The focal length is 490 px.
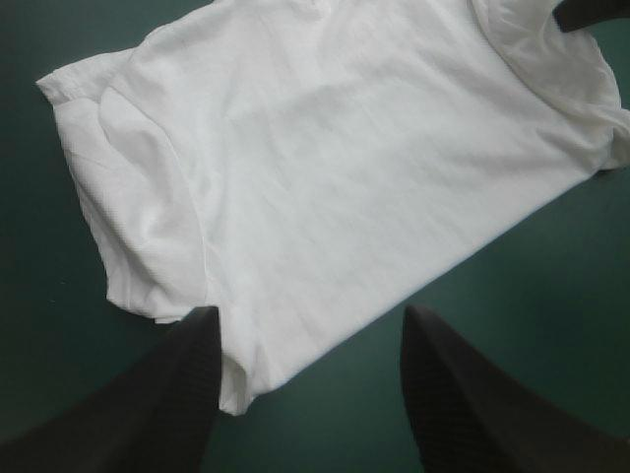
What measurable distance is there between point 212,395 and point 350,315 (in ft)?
0.869

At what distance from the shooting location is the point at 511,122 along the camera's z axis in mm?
430

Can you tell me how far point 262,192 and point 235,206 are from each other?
23 mm

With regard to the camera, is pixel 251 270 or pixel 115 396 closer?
pixel 115 396

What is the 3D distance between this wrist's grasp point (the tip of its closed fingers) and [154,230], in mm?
235

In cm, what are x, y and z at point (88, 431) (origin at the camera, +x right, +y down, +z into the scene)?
(-3.1, 3.0, 6.8)

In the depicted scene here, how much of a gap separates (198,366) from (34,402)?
0.286m

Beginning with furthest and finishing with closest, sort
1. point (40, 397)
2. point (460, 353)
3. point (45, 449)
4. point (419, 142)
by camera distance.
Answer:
point (419, 142)
point (40, 397)
point (460, 353)
point (45, 449)

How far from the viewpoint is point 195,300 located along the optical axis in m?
0.325

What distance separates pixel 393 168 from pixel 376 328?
5.13 inches

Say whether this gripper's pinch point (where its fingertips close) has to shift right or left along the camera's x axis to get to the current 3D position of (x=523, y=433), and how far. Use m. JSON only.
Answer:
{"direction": "right", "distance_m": 0.027}

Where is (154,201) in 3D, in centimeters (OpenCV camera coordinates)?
(-10.8, -0.7, 33.8)

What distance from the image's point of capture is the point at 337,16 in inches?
17.21

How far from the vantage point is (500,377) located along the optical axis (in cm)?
8.4

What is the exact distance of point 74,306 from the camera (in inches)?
13.24

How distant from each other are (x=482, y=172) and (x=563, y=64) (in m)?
0.123

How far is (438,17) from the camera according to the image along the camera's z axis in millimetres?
459

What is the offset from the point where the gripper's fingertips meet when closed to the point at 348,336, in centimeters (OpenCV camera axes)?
(2.7, 6.1, 24.2)

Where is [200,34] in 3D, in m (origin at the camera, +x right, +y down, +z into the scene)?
(-0.093, -0.149, 0.410)

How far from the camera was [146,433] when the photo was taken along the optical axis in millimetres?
70

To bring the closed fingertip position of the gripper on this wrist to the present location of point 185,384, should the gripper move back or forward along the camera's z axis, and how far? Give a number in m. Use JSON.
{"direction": "back", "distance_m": 0.030}

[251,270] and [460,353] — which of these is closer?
[460,353]

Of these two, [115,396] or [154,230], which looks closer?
[115,396]

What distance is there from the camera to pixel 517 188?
0.418m

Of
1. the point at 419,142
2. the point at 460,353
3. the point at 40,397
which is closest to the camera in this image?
the point at 460,353

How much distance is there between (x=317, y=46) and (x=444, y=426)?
374mm

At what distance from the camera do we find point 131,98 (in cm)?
36.4
